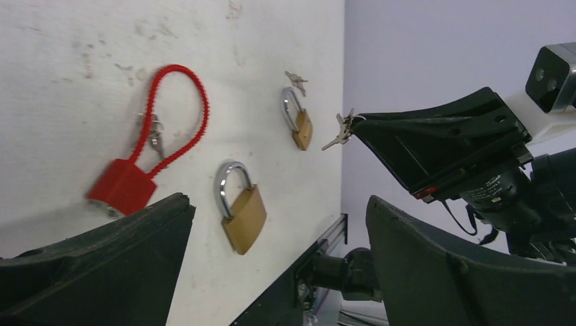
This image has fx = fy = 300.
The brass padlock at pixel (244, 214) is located 0.189 metres from the end effector's fingertips.
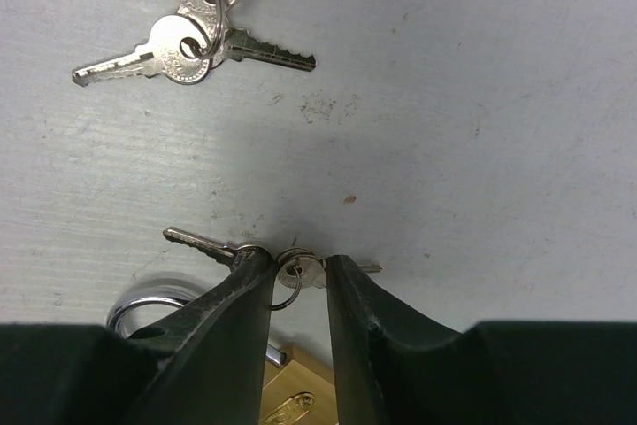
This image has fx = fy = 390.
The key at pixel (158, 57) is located 0.084 metres from the end effector's fingertips.
